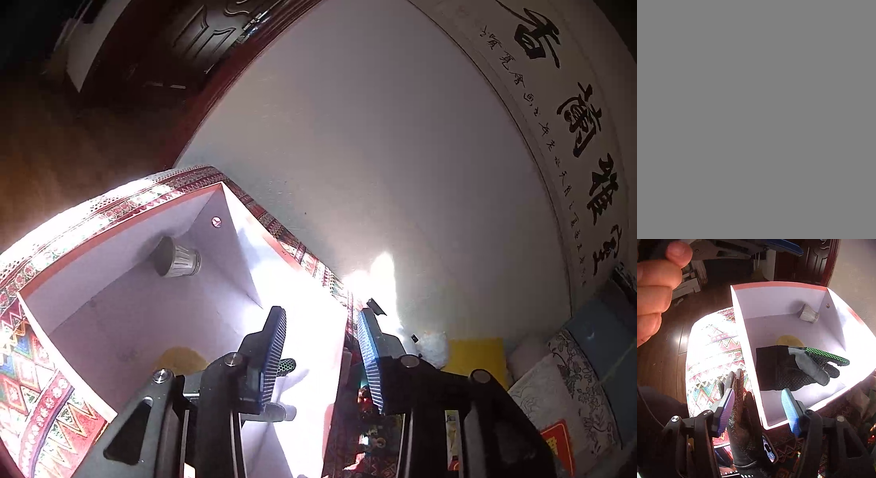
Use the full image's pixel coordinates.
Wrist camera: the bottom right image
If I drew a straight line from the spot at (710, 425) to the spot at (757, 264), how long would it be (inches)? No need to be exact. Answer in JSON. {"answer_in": 85}
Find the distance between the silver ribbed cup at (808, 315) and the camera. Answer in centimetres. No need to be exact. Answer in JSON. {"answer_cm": 31}
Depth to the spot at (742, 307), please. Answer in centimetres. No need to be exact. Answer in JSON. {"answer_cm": 30}
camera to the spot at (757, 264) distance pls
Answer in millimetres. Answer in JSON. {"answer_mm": 1442}
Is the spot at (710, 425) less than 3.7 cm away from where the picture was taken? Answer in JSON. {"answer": false}
